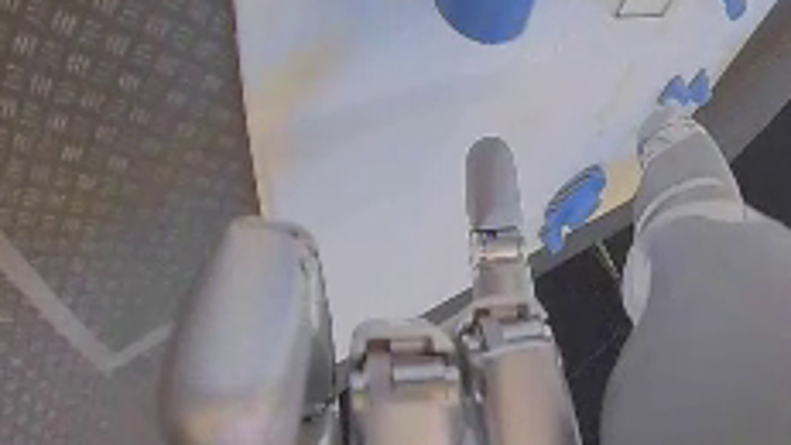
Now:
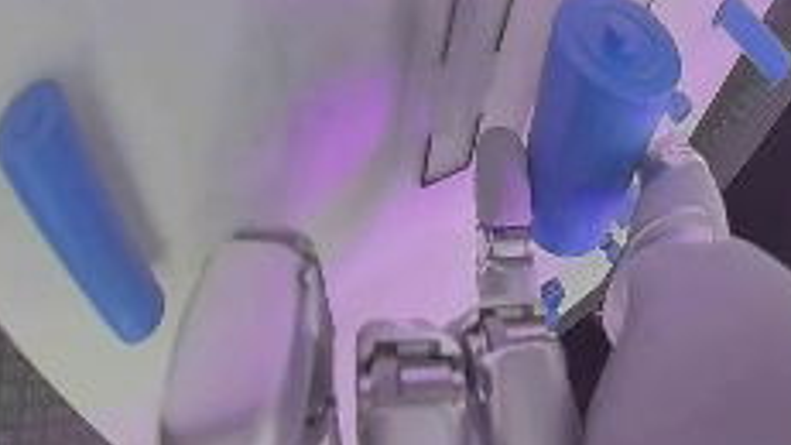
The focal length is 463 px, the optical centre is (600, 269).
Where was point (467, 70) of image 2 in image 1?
out of view
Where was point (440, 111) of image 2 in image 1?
out of view
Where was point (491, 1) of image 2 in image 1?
out of view
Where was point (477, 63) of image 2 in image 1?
out of view
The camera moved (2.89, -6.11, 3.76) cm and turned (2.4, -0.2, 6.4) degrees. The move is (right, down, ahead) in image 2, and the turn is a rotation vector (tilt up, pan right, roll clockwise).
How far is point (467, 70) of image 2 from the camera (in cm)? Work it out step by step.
Match in image 1: out of view, so can't triangulate
Estimated depth ≈ 11.2 cm
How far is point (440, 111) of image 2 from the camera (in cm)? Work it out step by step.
Match in image 1: out of view, so can't triangulate
Estimated depth ≈ 11.5 cm
